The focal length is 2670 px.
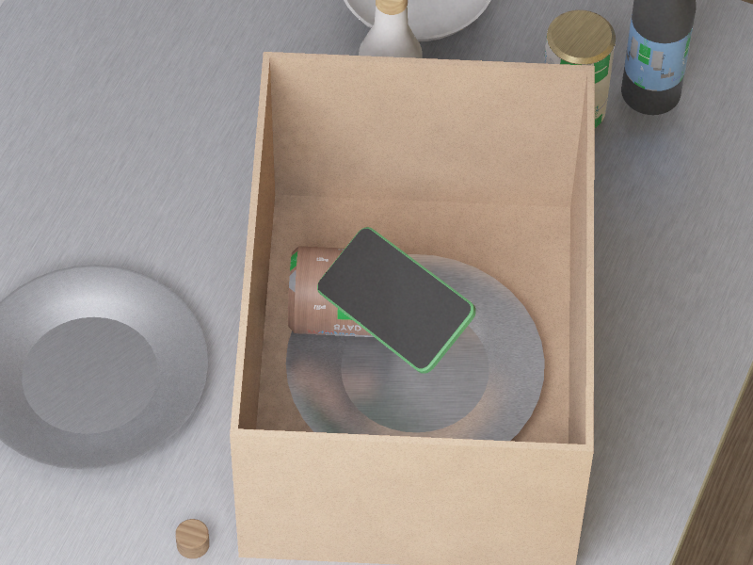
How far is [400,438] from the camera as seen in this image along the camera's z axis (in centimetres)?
220.2

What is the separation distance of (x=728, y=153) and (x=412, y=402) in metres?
0.429

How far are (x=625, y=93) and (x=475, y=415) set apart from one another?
0.402 metres

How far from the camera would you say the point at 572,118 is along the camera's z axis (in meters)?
2.471

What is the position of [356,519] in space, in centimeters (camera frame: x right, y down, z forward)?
(-1.8, 20.5, 231.5)

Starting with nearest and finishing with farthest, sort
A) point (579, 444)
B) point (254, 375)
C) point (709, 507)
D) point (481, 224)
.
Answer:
1. point (579, 444)
2. point (254, 375)
3. point (481, 224)
4. point (709, 507)

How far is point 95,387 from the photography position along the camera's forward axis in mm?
2476

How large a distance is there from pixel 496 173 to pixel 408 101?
139 millimetres

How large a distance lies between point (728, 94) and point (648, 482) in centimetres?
45.4

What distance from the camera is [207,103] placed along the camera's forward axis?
2.661 metres

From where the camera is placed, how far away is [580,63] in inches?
100.14

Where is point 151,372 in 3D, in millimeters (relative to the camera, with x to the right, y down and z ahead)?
(-210, 84, 2485)

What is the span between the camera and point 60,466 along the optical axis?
2410 millimetres

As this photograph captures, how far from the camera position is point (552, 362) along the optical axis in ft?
8.193

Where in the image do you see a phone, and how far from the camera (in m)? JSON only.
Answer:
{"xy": [396, 299], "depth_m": 2.375}

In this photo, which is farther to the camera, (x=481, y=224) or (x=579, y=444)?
(x=481, y=224)

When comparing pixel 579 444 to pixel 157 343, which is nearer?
pixel 579 444

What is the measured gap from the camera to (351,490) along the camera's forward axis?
2271 mm
